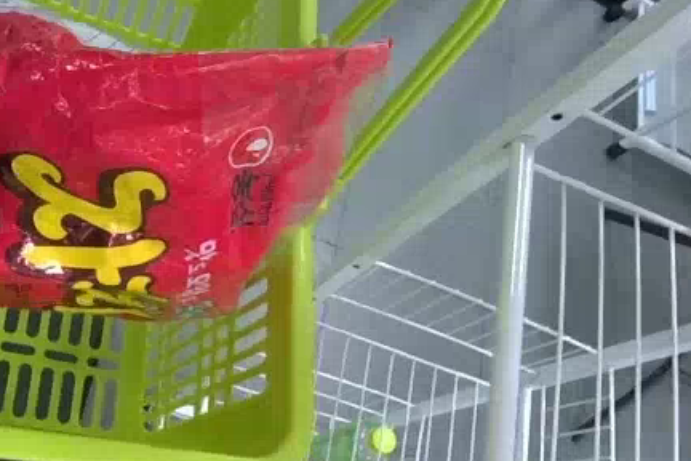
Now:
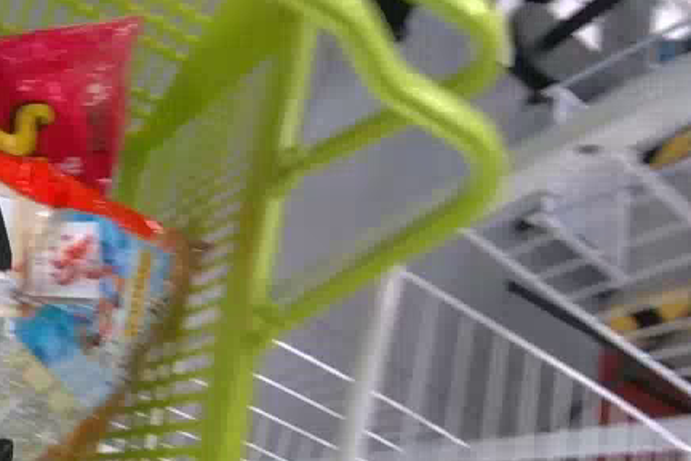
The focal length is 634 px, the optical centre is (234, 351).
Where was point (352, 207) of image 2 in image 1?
[431, 158]
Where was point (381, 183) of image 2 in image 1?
[458, 130]
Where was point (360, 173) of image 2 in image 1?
[435, 123]
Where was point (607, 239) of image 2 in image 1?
out of view
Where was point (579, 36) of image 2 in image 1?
out of view
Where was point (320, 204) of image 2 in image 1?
[398, 160]
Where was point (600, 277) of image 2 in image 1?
out of view
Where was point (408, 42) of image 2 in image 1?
out of view
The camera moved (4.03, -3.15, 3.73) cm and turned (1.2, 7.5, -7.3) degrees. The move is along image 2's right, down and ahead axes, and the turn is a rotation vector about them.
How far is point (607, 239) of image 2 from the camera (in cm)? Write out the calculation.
In image 1: out of view, so can't triangulate
Depth by eye: about 199.1 cm
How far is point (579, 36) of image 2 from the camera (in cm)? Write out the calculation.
In image 1: out of view, so can't triangulate
Depth by eye: about 220.5 cm
